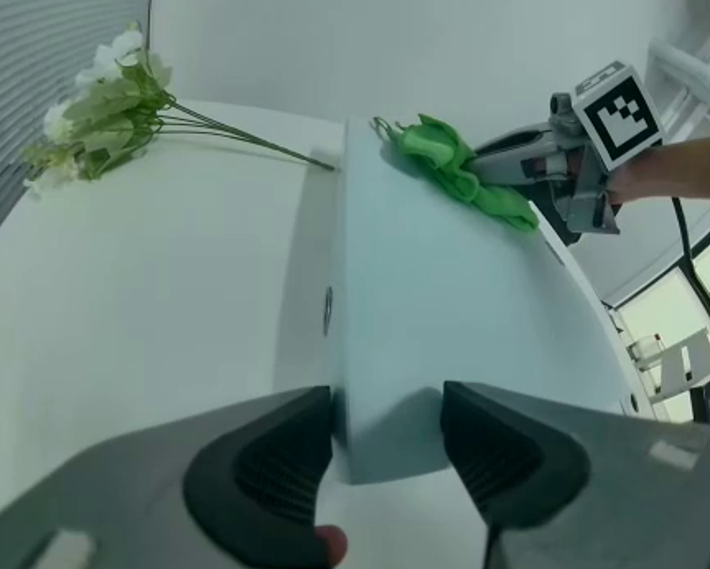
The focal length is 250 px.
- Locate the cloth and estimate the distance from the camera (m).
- [457, 169], 0.205 m
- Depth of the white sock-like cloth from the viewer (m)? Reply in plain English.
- I can't find the white sock-like cloth in this picture.
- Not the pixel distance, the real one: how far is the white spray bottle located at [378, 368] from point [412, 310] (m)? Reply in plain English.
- This photo doesn't show any white spray bottle.
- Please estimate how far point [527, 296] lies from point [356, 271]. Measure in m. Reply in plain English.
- Measured point to point, point [527, 296] and point [356, 271] are 0.113 m apart.
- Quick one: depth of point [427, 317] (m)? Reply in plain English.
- The depth of point [427, 317] is 0.117 m.
